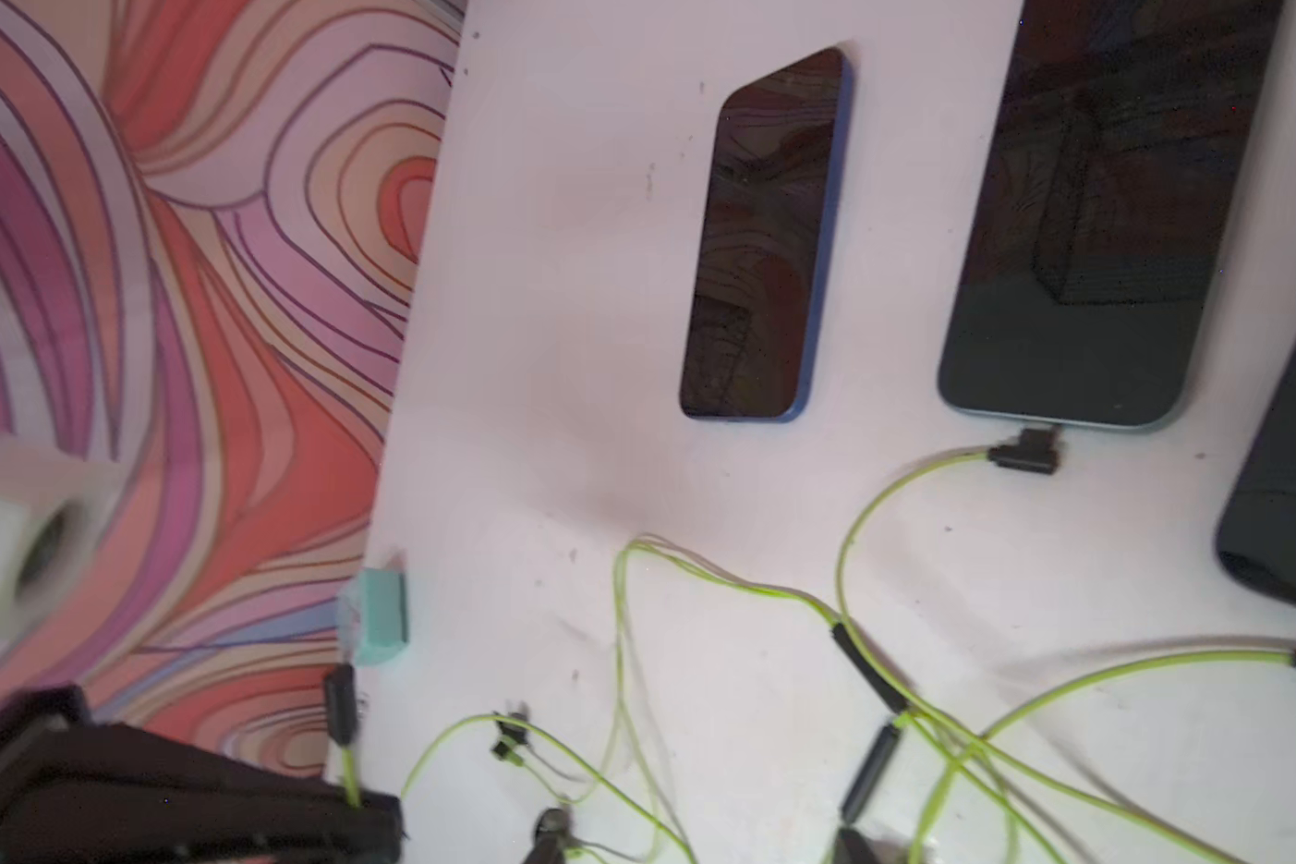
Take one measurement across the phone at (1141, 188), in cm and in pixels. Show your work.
Actual size ≈ 7.2 cm
Opposite edges: (990, 153), (1228, 208)
Size in pixels = sqrt((1228 - 990)^2 + (208 - 153)^2) = 244 px
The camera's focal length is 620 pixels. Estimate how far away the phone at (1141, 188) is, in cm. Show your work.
Distance = focal length * actual size / size in pixels = 620 * 7.2 / 244 = 18.3 cm
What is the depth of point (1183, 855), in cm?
16.5
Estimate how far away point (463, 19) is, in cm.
60.4
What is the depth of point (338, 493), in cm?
59.5
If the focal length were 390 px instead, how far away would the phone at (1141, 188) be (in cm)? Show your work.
Distance = focal length * actual size / size in pixels = 390 * 7.2 / 244 = 11.5 cm
